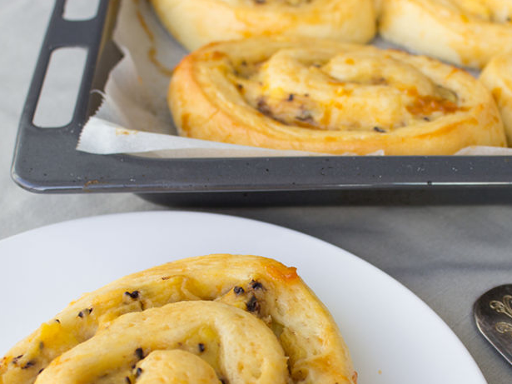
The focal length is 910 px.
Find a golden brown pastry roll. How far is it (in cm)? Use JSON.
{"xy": [329, 99], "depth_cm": 30.2}
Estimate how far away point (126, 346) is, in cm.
21.0
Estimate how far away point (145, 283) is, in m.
0.228
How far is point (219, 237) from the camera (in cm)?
25.7
